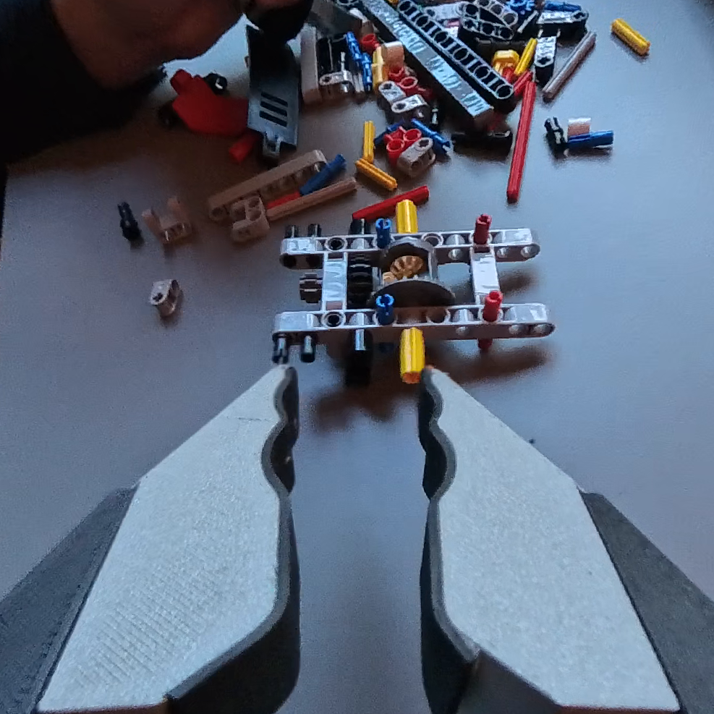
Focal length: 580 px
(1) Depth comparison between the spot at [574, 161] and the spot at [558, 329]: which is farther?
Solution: The spot at [574, 161], by depth.
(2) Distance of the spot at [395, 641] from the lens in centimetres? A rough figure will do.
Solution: Close to 15 cm.
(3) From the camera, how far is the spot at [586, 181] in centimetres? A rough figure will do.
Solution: It's roughly 22 cm from the lens.
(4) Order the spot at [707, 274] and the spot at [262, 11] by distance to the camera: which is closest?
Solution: The spot at [707, 274] is closer to the camera.
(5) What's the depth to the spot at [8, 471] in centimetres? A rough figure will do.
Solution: About 22 cm.
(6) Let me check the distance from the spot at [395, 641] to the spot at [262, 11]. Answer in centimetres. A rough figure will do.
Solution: Roughly 28 cm.
